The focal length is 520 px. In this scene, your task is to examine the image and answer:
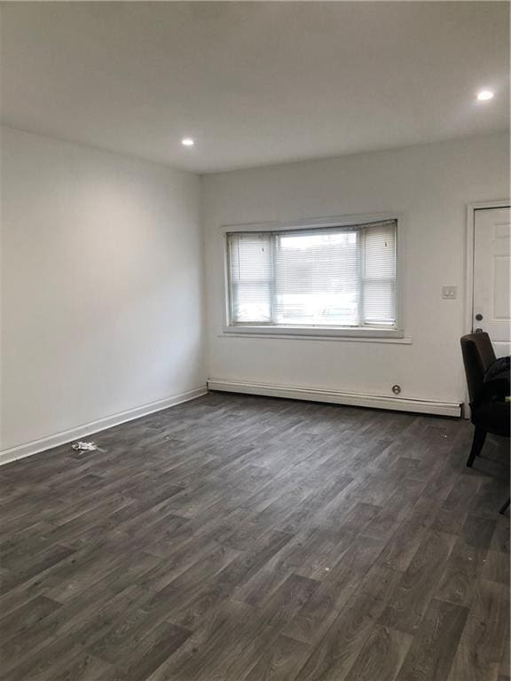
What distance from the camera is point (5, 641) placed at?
78.2 inches

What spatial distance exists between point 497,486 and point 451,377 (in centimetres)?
172

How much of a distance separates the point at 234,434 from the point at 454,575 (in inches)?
99.0

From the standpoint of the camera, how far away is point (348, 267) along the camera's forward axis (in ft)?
17.8

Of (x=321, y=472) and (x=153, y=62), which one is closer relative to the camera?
(x=153, y=62)

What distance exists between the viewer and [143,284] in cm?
526

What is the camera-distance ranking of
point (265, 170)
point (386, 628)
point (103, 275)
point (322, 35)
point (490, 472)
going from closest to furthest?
point (386, 628), point (322, 35), point (490, 472), point (103, 275), point (265, 170)

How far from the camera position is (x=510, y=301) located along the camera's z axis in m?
4.59

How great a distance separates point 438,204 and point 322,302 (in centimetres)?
154

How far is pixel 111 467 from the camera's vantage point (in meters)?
3.84

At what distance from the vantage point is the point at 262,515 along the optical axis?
301 centimetres

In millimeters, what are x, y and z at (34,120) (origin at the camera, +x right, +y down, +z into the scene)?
(-1613, -1607, 3764)

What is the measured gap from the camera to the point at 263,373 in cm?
600

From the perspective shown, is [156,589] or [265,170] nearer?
[156,589]

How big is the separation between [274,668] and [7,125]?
3945 millimetres

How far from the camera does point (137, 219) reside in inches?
203

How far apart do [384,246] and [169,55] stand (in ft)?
10.1

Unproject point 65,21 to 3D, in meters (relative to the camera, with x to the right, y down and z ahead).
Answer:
(-0.87, -1.46, 2.37)

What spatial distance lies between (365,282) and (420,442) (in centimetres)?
182

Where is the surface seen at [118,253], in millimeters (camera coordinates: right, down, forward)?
(-1311, -836, 4938)

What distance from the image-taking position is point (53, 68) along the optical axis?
2.88m

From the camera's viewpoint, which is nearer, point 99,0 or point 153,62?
point 99,0

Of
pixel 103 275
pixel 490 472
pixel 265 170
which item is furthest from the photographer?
pixel 265 170
